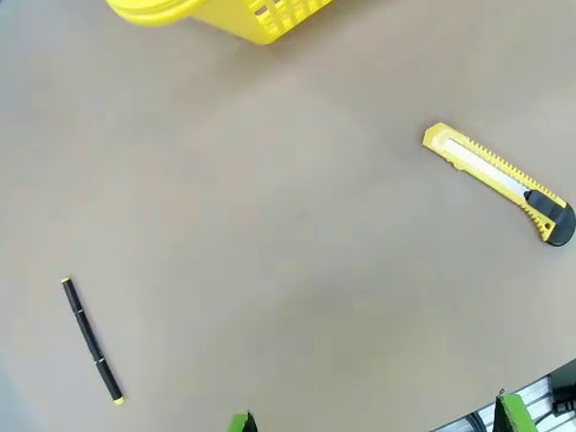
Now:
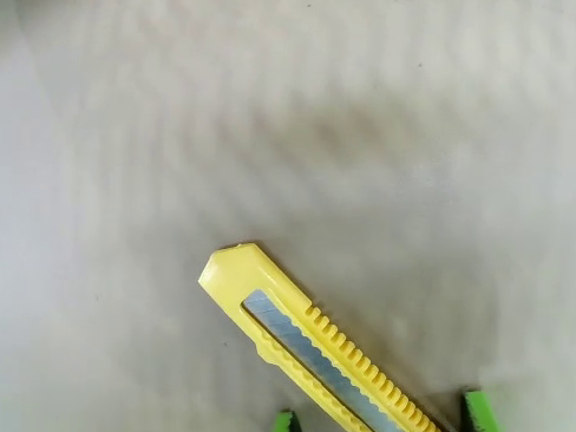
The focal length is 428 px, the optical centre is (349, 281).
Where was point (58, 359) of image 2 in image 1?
[349, 226]
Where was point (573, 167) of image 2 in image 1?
[536, 63]
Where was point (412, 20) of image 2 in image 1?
[460, 32]
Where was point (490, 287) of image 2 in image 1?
[527, 117]
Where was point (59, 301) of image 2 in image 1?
[347, 191]
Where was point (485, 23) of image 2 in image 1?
[483, 24]
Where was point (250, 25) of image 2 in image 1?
[405, 49]
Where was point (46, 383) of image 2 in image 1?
[340, 248]
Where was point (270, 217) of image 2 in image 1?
[440, 116]
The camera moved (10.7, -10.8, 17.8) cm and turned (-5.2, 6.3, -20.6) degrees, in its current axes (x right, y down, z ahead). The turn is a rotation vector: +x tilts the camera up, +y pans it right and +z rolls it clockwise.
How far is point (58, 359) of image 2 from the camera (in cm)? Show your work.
Match in image 1: (349, 226)
Lens distortion: too large to triangulate
Depth by eye: about 14.9 cm
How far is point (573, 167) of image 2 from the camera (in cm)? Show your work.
Match in image 1: (536, 63)
Lens distortion: too large to triangulate
Depth by eye: about 12.1 cm
